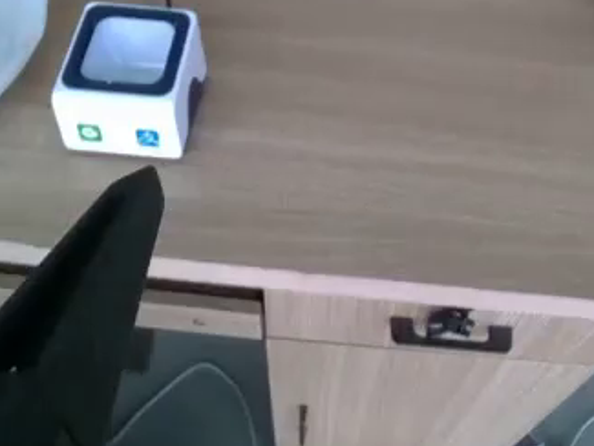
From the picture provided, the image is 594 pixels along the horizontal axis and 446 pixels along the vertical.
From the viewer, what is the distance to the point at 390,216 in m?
0.475

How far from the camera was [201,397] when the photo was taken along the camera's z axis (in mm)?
1047

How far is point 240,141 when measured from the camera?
1.676ft

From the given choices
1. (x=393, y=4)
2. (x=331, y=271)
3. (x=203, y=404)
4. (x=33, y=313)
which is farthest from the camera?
(x=203, y=404)

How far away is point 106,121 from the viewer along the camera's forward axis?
474 mm

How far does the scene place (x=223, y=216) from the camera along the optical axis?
0.469 m

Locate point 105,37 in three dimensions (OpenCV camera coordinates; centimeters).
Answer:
(-15.8, -15.5, 50.8)

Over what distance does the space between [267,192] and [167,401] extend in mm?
676

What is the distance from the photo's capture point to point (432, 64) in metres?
0.574

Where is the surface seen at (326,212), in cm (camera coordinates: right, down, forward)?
(2.4, -0.9, 47.5)

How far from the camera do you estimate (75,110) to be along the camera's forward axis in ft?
1.536

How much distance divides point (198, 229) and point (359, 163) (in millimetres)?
146

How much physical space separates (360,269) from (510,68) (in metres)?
0.284

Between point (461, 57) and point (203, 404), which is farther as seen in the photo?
point (203, 404)

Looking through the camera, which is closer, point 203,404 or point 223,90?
point 223,90

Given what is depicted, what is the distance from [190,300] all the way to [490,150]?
11.77 inches

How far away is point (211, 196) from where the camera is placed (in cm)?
47.9

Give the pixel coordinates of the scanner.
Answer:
[128, 79]
